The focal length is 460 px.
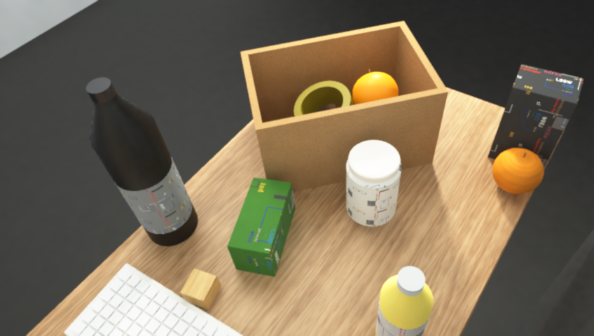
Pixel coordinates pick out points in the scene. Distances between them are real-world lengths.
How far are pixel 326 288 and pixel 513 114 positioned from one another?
1.339ft

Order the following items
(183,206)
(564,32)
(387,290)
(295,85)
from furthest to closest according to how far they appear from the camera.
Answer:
(564,32) > (295,85) > (183,206) > (387,290)

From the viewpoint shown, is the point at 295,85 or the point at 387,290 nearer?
the point at 387,290

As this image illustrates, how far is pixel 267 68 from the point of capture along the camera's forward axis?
838 mm

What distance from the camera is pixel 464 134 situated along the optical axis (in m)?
0.871

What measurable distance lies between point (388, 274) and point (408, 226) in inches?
3.73

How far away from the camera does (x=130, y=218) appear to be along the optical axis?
1.921 meters

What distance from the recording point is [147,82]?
249.5cm

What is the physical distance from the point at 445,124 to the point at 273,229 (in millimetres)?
423

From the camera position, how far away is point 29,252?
185.6cm

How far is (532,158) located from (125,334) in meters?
0.678

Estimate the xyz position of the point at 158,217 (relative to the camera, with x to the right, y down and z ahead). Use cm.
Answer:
(-21.2, 7.6, 70.3)

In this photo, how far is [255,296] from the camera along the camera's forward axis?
69.9 centimetres

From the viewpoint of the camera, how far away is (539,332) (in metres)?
1.017

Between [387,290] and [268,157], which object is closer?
[387,290]

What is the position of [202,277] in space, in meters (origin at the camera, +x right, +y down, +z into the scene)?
(-0.142, 0.165, 0.691)

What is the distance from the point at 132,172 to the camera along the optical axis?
619 mm
